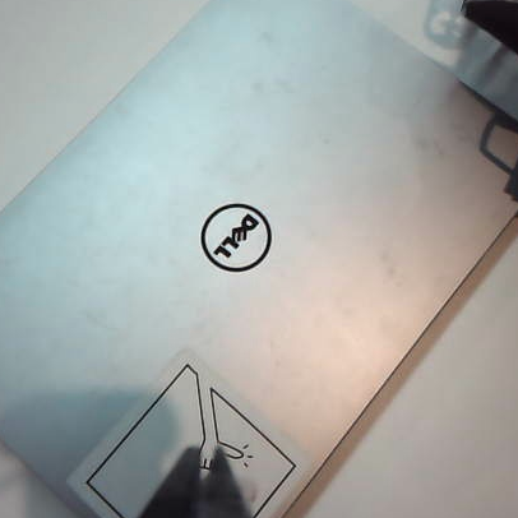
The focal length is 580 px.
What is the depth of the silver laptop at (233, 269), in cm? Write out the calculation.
Physical size ≈ 32.1 cm
Edge pixels: (37, 472), (432, 63)
Size in the image = √((432 - 37)² + (472 - 63)²) = 569 px
Distance from the camera = focal length × physical size / size in the image = 580 × 32.1 / 569 = 32.7 cm
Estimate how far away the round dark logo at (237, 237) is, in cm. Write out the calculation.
Physical size ≈ 3.9 cm
Edge pixels: (202, 237), (271, 237)
Size in the image = 271 - 202 = 69 px
Distance from the camera = focal length × physical size / size in the image = 580 × 3.9 / 69 = 32.8 cm
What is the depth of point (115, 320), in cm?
31.8
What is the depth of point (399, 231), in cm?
32.9
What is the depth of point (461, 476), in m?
0.314
